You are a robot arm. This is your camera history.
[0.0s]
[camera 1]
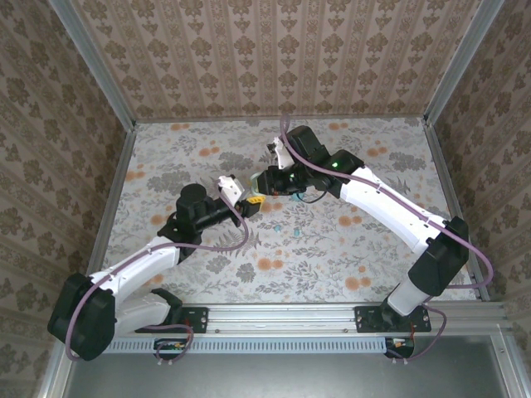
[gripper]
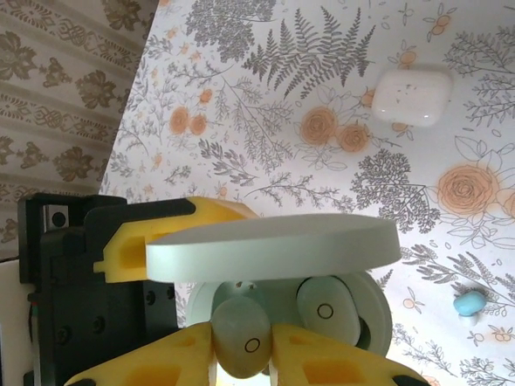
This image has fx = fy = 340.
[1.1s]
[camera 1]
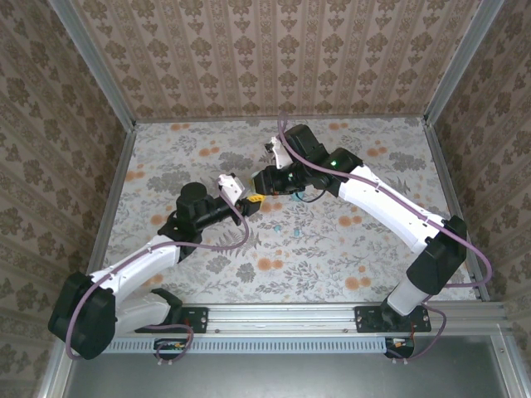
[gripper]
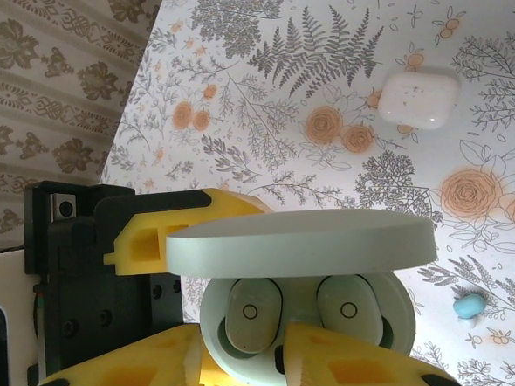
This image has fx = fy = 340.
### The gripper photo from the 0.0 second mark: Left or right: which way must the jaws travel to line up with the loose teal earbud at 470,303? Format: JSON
{"estimate": "right"}

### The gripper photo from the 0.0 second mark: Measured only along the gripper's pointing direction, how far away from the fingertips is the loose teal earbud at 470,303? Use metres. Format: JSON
{"estimate_m": 0.128}

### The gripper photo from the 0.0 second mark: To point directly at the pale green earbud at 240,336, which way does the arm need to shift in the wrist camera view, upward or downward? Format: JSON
{"estimate": "up"}

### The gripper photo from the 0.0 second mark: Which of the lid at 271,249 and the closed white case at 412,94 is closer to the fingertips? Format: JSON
{"estimate": "lid"}

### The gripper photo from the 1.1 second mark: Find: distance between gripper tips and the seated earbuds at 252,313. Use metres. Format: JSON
{"estimate_m": 0.008}

